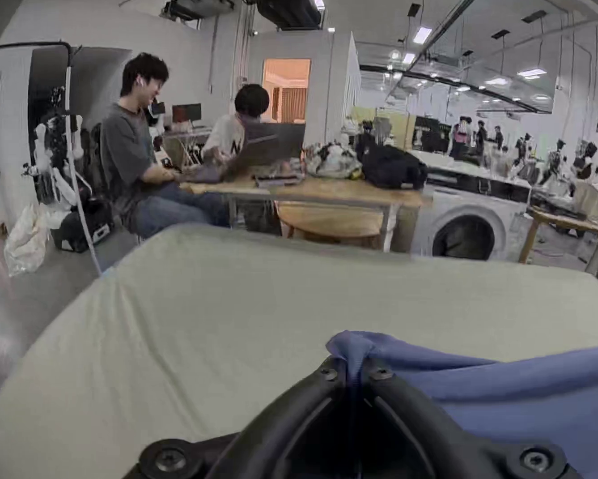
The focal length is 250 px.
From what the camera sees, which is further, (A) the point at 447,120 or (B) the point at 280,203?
(A) the point at 447,120

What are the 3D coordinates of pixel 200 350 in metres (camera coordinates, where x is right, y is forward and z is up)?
(-0.206, 0.464, -0.217)

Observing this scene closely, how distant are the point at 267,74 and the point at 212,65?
4.231 ft

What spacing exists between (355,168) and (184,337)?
898mm

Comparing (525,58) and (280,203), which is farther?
(525,58)

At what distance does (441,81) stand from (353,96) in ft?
9.15

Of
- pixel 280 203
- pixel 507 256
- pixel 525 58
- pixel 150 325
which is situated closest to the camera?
pixel 150 325

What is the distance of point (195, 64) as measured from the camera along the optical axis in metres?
4.33

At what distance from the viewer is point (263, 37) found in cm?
468.7

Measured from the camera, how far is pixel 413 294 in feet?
2.08

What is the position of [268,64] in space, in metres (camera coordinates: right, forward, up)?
(-0.880, 5.047, 4.024)

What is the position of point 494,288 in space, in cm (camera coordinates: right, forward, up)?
(61.2, 63.3, -15.6)

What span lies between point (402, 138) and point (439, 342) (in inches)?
264.62

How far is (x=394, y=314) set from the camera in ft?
1.85

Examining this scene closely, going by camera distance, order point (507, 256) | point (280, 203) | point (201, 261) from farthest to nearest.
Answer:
point (280, 203) → point (507, 256) → point (201, 261)

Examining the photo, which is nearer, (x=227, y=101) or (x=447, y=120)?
(x=227, y=101)

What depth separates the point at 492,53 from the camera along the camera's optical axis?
4.70 metres

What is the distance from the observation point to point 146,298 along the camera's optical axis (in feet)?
1.93

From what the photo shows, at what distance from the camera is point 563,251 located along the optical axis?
1974mm

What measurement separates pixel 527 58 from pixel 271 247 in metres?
8.40

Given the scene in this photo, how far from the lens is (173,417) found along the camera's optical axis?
0.33 meters

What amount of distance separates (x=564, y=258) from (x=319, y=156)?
3.10 m

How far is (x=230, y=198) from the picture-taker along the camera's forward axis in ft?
4.11
